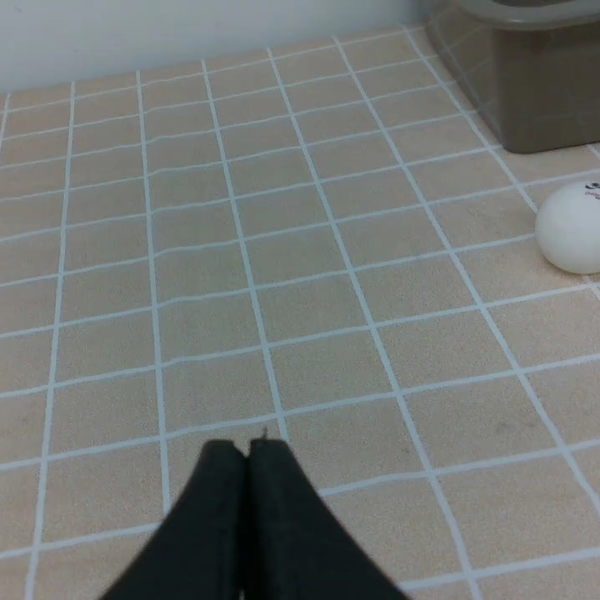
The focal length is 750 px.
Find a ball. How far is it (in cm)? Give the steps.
Location: (584, 222)
Edge pixels: (586, 181), (586, 273)
Size in pixels = 273 - 181 = 92 px
Actual size ≈ 3.8 cm
Distance from the camera = focal length * actual size / size in pixels = 750 * 3.8 / 92 = 31.0 cm
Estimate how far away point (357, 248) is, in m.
0.350
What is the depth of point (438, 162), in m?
0.389
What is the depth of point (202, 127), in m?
0.454
